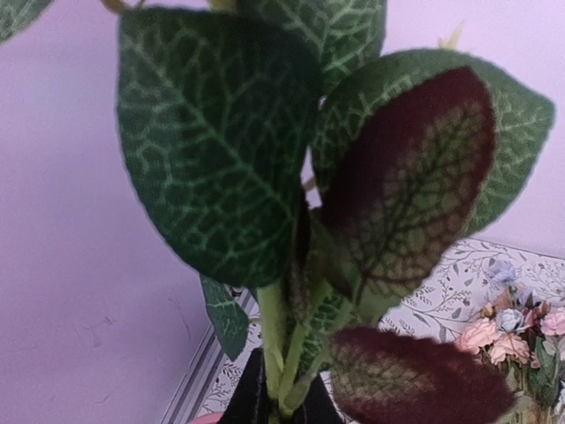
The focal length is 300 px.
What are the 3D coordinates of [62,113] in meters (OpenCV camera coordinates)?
(-0.178, -0.077, 0.194)

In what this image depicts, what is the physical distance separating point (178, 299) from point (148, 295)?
0.245 ft

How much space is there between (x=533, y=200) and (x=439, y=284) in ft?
0.919

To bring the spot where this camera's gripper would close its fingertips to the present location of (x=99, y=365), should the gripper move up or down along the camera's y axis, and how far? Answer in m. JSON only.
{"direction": "down", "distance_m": 0.128}

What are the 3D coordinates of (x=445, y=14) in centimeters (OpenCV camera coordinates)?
(25.5, -29.8, 34.9)

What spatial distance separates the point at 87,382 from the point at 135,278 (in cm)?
14.1

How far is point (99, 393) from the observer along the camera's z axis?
10.52 inches

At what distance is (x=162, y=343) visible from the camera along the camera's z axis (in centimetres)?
38.7

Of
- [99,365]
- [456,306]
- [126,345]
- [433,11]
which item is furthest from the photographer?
[456,306]

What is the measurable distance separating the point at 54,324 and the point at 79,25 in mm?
267

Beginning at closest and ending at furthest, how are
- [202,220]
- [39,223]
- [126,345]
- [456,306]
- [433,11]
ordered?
[202,220] → [39,223] → [126,345] → [433,11] → [456,306]

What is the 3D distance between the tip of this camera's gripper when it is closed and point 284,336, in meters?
0.033

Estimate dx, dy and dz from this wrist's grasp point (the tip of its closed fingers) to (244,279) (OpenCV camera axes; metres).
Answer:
(-0.008, -0.037, -0.032)

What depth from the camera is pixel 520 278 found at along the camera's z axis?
491 millimetres

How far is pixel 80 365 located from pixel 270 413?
29.6cm

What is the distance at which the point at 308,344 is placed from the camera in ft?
0.220

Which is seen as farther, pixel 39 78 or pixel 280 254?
pixel 39 78

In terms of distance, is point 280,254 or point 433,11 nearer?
point 280,254

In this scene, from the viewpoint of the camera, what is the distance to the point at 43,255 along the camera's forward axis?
0.199 m

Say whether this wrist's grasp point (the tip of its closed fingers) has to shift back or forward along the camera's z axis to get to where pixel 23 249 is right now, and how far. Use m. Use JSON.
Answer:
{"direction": "forward", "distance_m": 0.085}

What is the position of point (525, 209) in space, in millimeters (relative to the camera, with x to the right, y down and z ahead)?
(525, 4, 495)

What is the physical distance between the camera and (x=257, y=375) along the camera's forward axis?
0.074m

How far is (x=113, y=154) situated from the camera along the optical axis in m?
0.262

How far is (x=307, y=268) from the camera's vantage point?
66 millimetres

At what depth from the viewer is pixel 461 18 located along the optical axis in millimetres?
344

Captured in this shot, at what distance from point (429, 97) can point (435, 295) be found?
553 mm

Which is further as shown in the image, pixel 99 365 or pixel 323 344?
pixel 99 365
